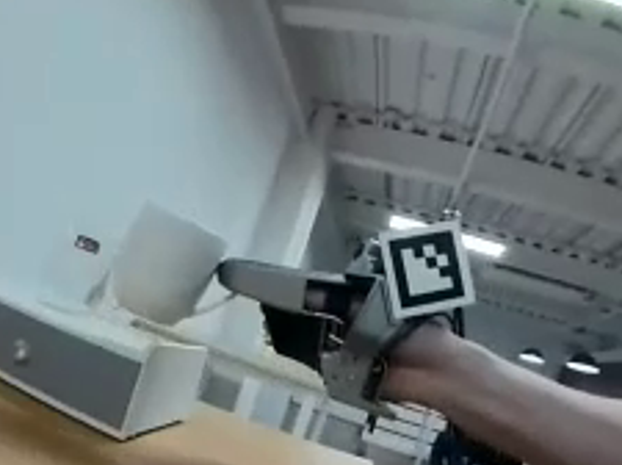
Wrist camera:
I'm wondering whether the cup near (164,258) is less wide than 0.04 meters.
No.
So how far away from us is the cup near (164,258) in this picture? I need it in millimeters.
307 millimeters.
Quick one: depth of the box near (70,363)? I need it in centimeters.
32.7 centimeters.
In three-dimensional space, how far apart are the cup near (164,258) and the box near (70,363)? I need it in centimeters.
12.7 centimeters.
